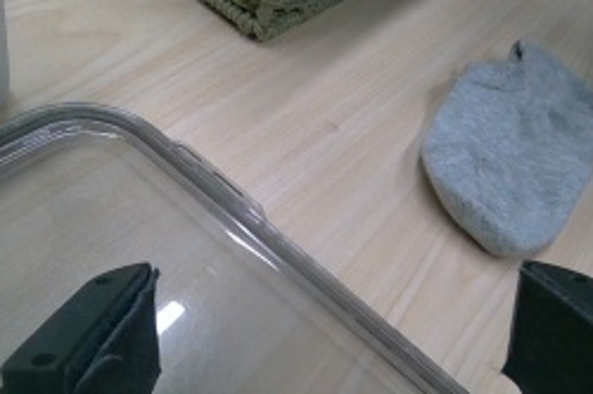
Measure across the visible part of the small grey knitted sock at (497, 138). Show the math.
Physical size ≈ 7.3 cm
Edge pixels: (445, 106), (582, 191)
Size in pixels = √((582 − 445)² + (191 − 106)²) = 161 px
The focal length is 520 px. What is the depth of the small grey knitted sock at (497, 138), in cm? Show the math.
Distance = focal length × physical size ÷ size in pixels = 520 × 7.3 ÷ 161 = 23.6 cm
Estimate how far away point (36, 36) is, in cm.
19.1
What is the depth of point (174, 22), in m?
0.218
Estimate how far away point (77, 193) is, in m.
0.160
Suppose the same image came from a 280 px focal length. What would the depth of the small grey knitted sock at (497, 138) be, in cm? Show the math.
Distance = focal length × physical size ÷ size in pixels = 280 × 7.3 ÷ 161 = 12.7 cm
